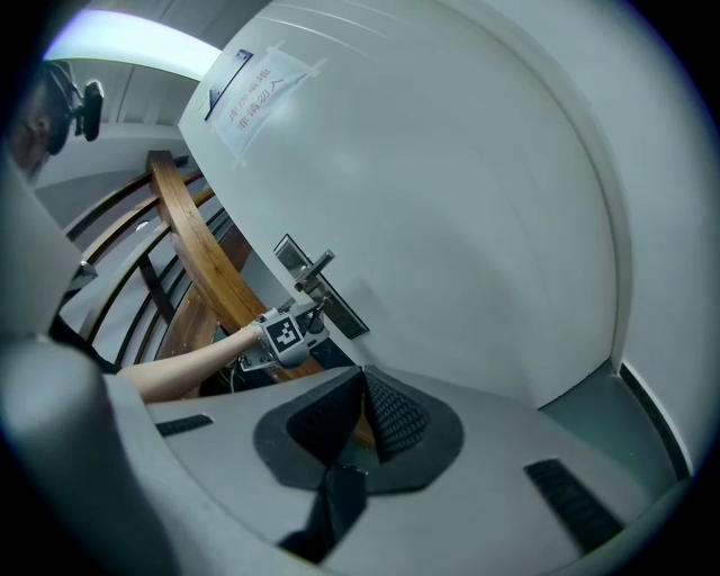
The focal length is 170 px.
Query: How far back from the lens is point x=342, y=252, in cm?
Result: 40.0 cm
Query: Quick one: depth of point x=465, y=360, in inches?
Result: 16.8 in
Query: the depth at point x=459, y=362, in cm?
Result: 43.4 cm
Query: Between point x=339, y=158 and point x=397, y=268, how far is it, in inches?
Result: 11.0 in
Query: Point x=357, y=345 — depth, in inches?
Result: 19.7 in
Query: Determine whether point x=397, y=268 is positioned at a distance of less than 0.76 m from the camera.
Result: Yep
